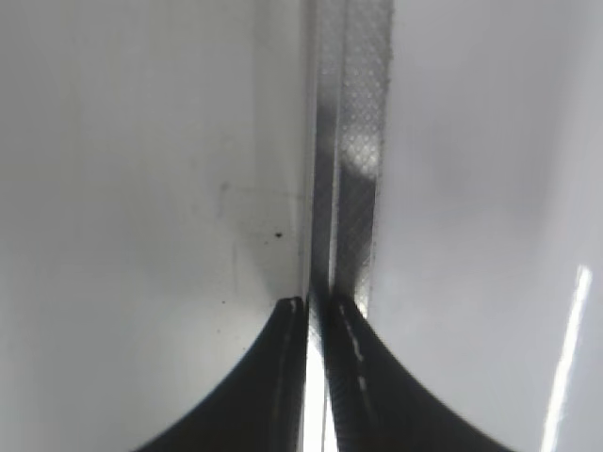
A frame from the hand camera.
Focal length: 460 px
* **point (99, 373) camera distance (mm):** 121
* **depth to point (511, 165) (mm):** 112
* **point (89, 168) camera depth (mm):** 107
